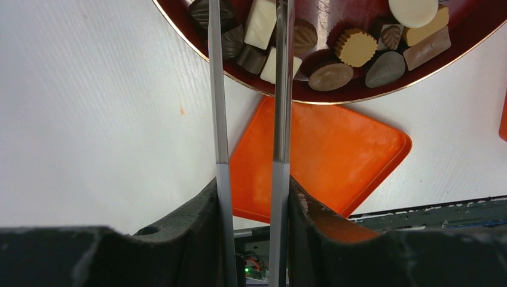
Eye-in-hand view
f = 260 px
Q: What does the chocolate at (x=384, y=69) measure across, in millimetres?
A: 35 millimetres.
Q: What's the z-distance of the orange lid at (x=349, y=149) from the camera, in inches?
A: 11.5 inches.
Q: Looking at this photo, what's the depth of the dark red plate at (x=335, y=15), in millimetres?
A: 203 millimetres.
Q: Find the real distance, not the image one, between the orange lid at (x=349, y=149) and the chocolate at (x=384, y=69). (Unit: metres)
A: 0.103 metres.
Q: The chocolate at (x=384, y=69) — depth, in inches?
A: 8.5 inches.
